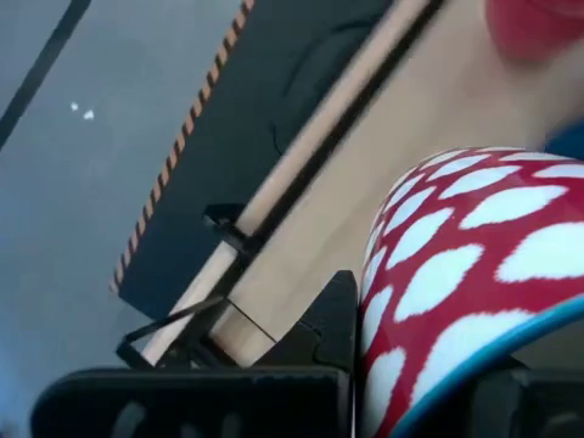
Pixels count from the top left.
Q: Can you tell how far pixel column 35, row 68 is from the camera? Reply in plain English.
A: Roughly 1.60 metres.
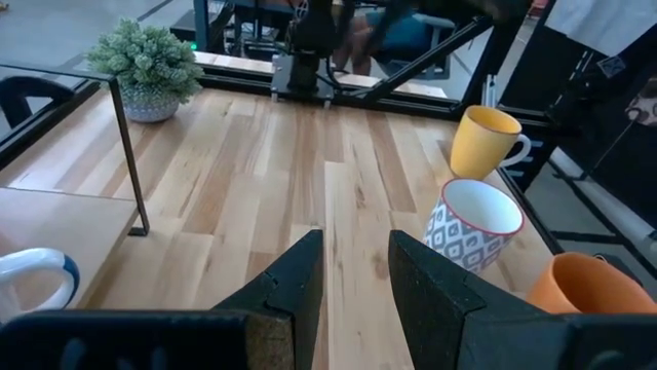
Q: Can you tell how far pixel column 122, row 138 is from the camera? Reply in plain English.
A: Roughly 0.29 metres.
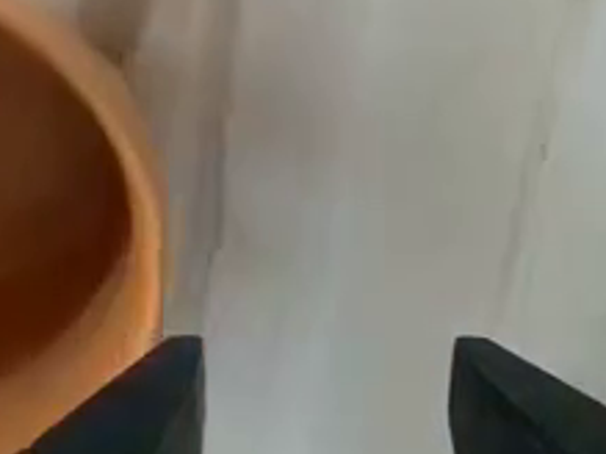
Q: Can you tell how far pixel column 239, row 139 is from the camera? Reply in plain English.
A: Roughly 0.23 metres.
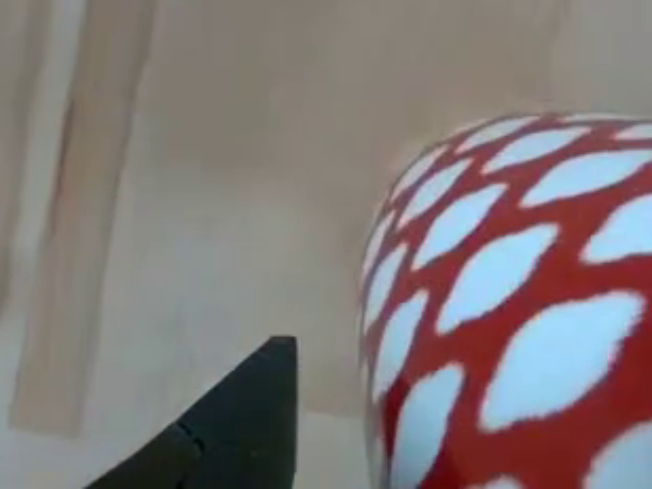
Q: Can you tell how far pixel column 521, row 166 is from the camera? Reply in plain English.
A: Roughly 0.09 metres.
